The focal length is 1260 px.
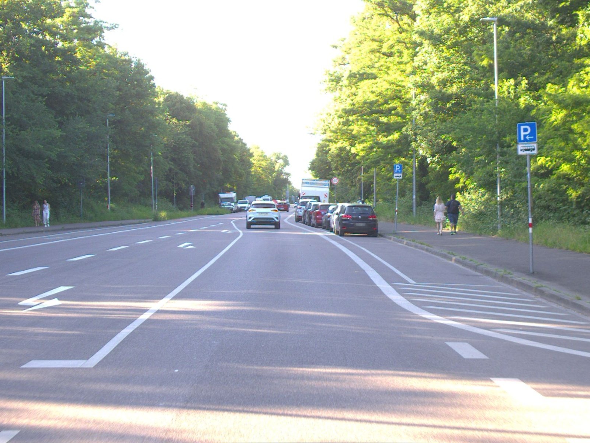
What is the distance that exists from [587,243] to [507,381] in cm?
2567

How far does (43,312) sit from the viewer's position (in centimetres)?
1692

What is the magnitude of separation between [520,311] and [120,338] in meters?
7.25

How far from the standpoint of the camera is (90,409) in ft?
30.1

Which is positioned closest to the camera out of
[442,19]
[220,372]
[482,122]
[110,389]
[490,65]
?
[110,389]

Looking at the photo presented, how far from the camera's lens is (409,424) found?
28.6 feet

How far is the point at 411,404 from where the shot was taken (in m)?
9.64

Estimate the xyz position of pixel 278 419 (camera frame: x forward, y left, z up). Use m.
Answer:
(8.89, 0.11, -1.38)

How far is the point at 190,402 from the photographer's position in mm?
9581

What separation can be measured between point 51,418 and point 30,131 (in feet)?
219

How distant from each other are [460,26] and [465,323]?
48.7m

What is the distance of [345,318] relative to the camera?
16.4m

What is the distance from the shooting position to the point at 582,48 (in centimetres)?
5734

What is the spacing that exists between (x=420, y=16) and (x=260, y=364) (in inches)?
2631

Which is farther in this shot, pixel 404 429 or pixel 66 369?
pixel 66 369

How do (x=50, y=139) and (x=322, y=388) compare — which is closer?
(x=322, y=388)

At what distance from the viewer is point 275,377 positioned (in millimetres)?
10980

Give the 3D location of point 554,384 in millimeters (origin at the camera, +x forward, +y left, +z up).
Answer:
(10885, -2240, -1397)

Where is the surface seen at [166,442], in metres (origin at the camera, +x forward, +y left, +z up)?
(8.00, 0.81, -1.39)

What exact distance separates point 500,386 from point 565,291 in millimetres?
11327

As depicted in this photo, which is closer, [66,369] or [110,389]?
[110,389]

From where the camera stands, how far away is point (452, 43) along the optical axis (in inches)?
2512

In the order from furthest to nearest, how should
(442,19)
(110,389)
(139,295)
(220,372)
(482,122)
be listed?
(442,19)
(482,122)
(139,295)
(220,372)
(110,389)
